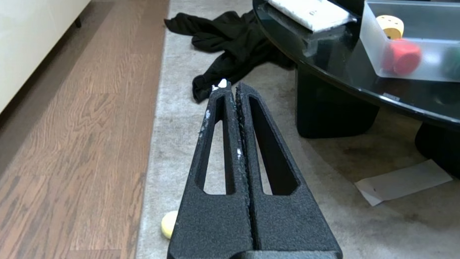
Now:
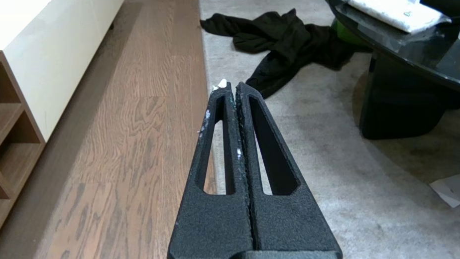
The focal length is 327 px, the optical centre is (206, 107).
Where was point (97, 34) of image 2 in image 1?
[54, 32]
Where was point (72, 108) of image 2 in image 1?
[24, 103]
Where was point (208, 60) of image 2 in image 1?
[165, 59]
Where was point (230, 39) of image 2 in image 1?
[190, 38]
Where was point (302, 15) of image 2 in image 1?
hidden
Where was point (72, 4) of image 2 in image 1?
[19, 2]
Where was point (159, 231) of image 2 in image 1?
[81, 223]
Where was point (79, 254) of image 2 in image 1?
[0, 243]
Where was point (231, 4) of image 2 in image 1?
[200, 4]
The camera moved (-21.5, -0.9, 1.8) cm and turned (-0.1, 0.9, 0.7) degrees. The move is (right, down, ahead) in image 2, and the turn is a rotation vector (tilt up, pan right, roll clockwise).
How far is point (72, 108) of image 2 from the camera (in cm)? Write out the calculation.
In image 1: (24, 103)
Lens distortion: small
With the camera's turn undone = (24, 103) rotated by (0.1, -0.9, -0.7) degrees = (17, 105)
Shift in x = 17 − 72 = -55 px
Pixels from centre = 17 − 206 = -189 px
Depth = (focal length × move right − pixels from centre × move ahead) ÷ shift = (327 × (-21.5) − (-189) × 1.8) ÷ (-55) = (-7030.5 − (-340.2)) ÷ (-55) = -6690.3 ÷ (-55) = 121.6 cm
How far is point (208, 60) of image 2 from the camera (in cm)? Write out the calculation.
In image 1: (165, 59)
Lens distortion: small
With the camera's turn undone = (165, 59) rotated by (0.1, -0.9, -0.7) degrees = (159, 59)
Shift in x = 159 − 208 = -49 px
Pixels from centre = 159 − 206 = -47 px
Depth = (focal length × move right − pixels from centre × move ahead) ÷ shift = (327 × (-21.5) − (-47) × 1.8) ÷ (-49) = (-7030.5 − (-84.6)) ÷ (-49) = -6945.9 ÷ (-49) = 141.8 cm
